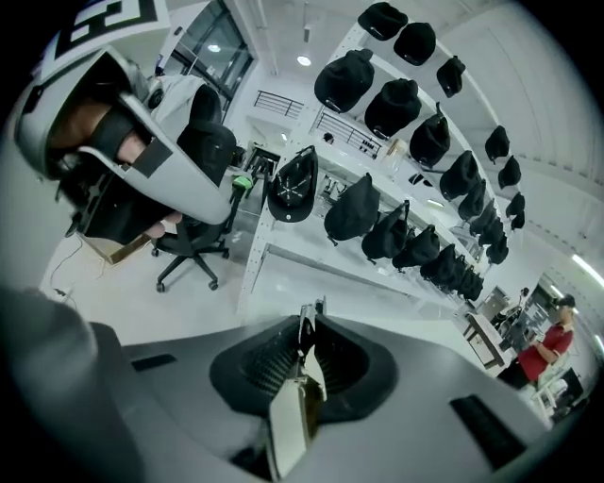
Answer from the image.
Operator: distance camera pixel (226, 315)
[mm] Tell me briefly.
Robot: Around 966 millimeters.
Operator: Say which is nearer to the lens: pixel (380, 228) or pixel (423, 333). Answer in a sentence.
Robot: That would be pixel (380, 228).
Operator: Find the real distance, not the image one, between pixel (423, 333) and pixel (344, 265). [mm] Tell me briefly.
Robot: Close to 1706 millimeters.
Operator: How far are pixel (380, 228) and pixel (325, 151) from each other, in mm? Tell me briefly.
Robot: Estimated: 337 millimeters.
